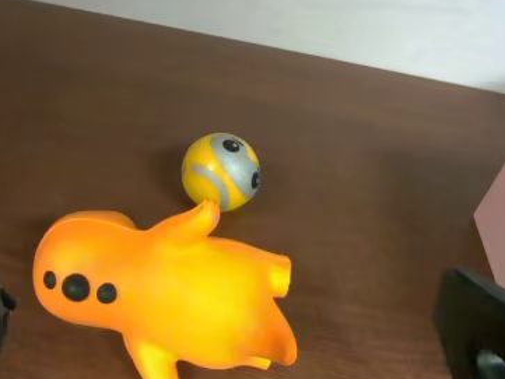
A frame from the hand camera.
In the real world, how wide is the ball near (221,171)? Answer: 0.054 m.
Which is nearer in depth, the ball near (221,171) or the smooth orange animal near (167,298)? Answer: The smooth orange animal.
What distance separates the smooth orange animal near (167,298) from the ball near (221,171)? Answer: 0.110 m.
